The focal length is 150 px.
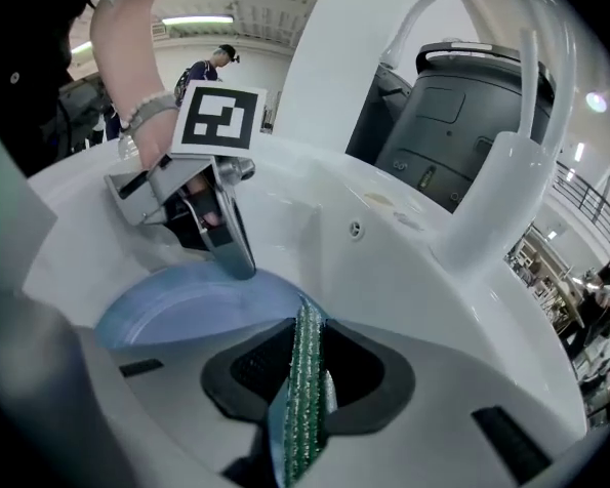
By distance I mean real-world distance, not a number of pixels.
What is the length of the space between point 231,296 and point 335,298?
0.128 m

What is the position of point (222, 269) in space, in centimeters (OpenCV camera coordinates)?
(-9.3, 2.8, 16.3)

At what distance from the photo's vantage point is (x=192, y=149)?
8.0cm

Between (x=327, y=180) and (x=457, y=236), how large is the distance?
22.2cm

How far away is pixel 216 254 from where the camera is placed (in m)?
0.142

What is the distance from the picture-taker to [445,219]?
15.0 centimetres

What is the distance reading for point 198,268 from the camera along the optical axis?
15.4 cm

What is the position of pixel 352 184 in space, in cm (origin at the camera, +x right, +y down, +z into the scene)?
(7.2, -9.3, 22.4)

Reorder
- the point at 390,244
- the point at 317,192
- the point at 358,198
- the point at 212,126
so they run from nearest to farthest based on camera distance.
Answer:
1. the point at 212,126
2. the point at 390,244
3. the point at 358,198
4. the point at 317,192

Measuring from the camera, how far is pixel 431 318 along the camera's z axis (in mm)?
86

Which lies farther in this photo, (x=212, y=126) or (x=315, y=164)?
(x=315, y=164)

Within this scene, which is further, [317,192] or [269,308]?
[317,192]

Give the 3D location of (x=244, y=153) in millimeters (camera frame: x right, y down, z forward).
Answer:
(-44, -66, 99)

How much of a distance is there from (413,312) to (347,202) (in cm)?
15.7

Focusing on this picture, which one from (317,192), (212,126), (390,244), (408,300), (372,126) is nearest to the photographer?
(212,126)

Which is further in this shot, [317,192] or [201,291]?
[317,192]

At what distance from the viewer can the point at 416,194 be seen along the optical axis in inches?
7.82

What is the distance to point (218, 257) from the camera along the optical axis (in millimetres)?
145

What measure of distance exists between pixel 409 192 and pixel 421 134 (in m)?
0.382

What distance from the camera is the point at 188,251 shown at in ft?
0.626

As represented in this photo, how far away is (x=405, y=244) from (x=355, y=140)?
786 mm

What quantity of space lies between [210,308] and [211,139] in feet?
0.543

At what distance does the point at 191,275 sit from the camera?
0.149 m
